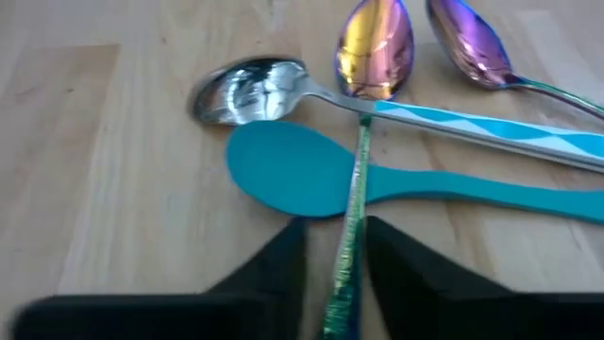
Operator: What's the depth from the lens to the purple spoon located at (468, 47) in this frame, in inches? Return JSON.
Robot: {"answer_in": 4.5}
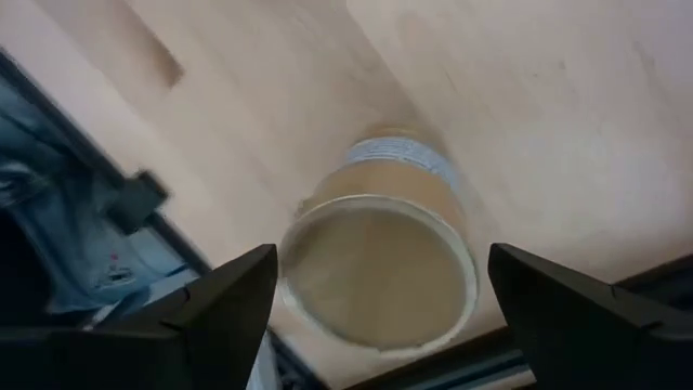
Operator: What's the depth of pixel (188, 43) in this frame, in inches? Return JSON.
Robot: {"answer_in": 7.6}
